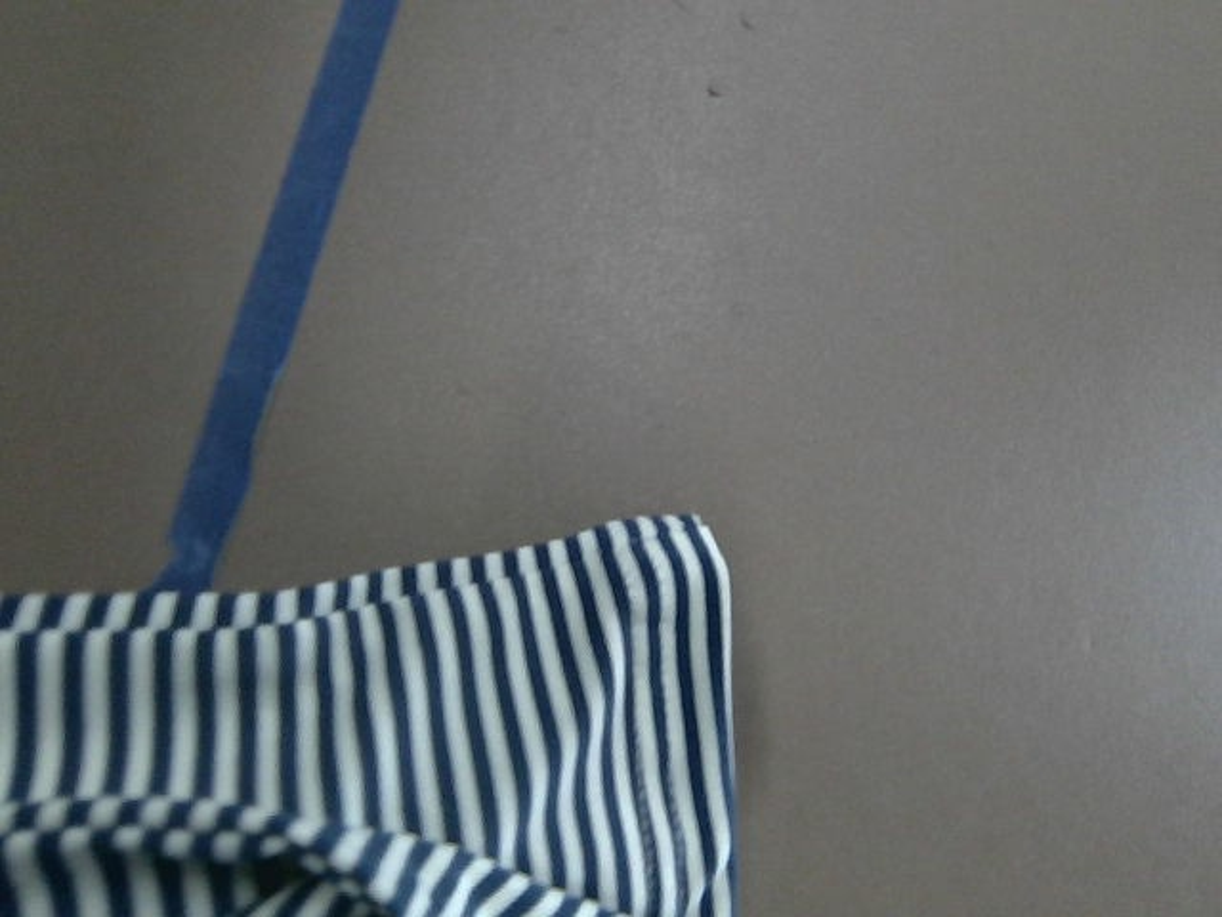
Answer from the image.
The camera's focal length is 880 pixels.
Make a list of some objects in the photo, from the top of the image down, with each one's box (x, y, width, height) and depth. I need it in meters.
- blue tape strip: [153, 0, 246, 590], 0.150 m
- striped cloth: [0, 516, 735, 401], 0.157 m

